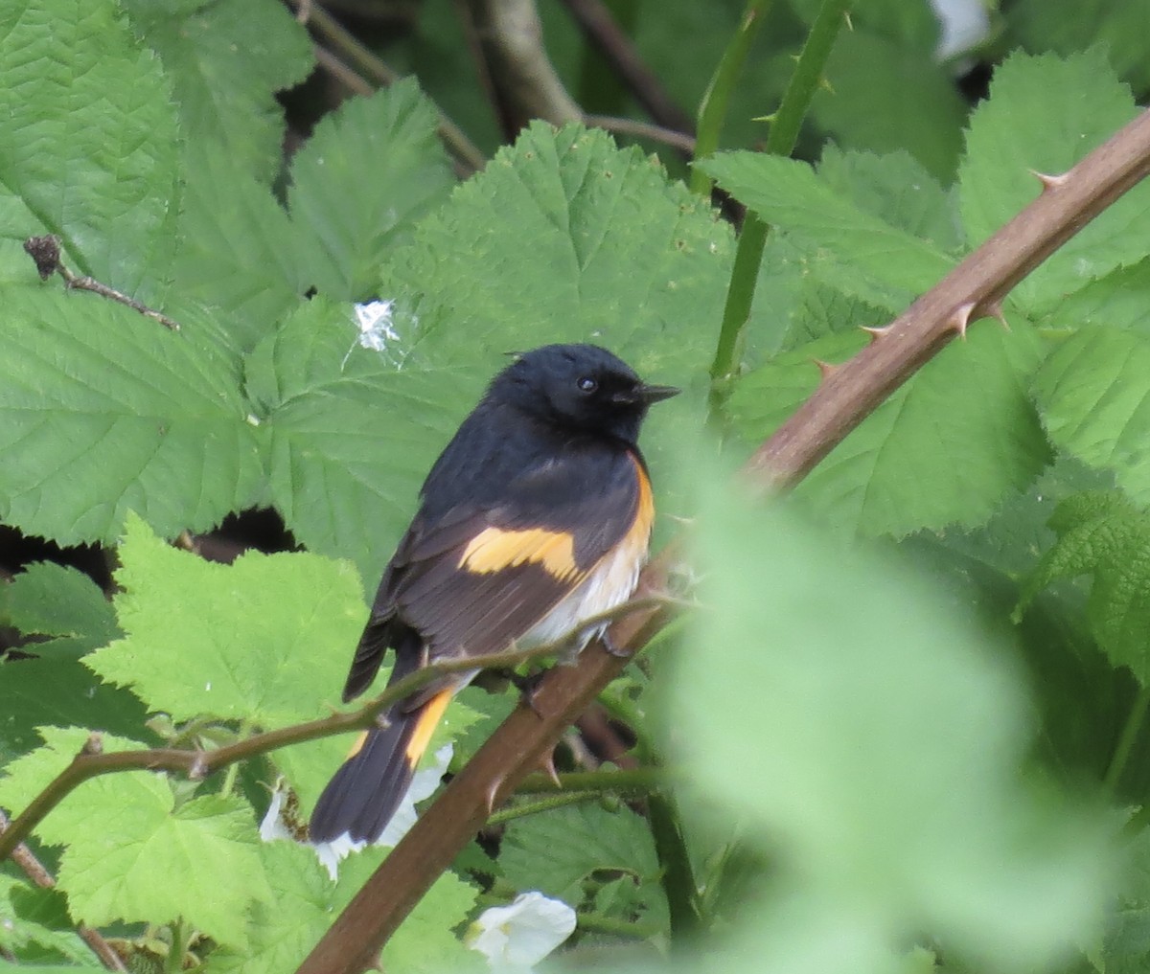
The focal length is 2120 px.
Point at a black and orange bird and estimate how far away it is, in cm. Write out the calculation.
Position in the image: (502, 552)
Edge pixels: (320, 841), (620, 362)
Apparent size = √((620 - 320)² + (841 - 362)²) = 565 px
Real size ≈ 12.0 cm
Depth = focal length · real size / apparent size = 2120 · 12.0 / 565 = 45.0 cm
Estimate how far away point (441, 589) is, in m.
0.42
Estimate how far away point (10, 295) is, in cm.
43.8
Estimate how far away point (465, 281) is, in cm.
50.6
